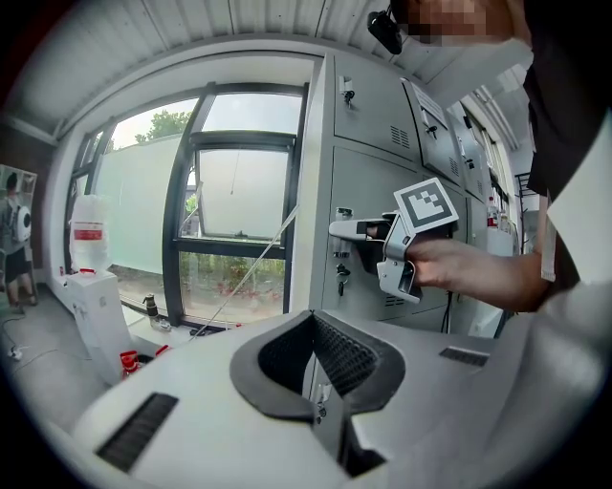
is the surface at (208, 279) further away than 200 centimeters from cam
Return JSON.
Answer:
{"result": false}
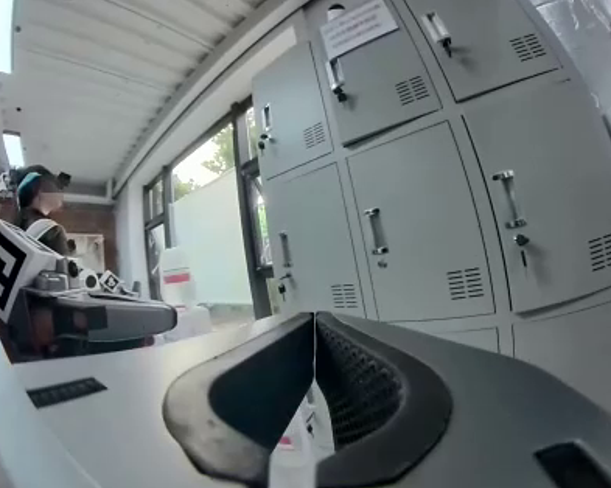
is the surface at (117, 205) further away than 720 centimeters from cam
Return JSON.
Answer:
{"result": false}
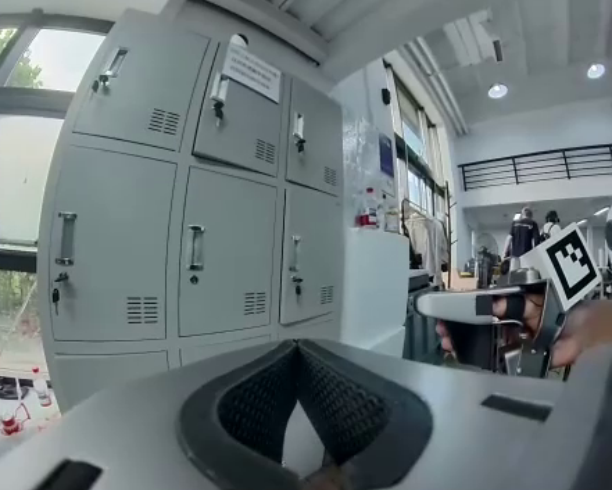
is the surface at (238, 171) further away than 100 centimeters from cam
Return JSON.
Answer:
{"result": false}
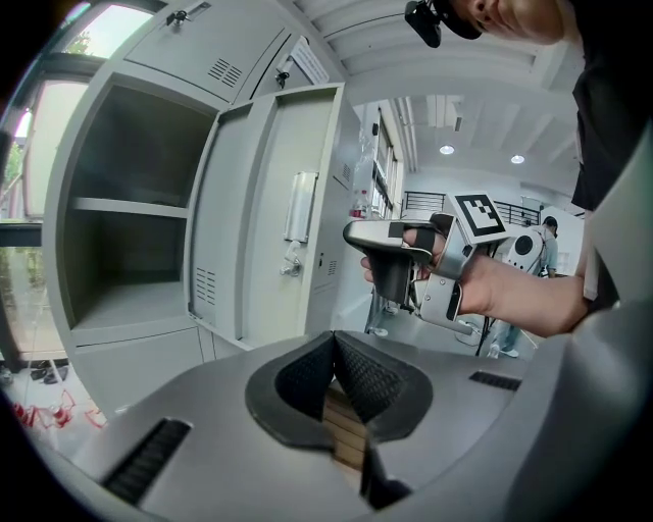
is the surface at (186, 281) further away than 50 centimeters from cam
Return JSON.
Answer:
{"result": false}
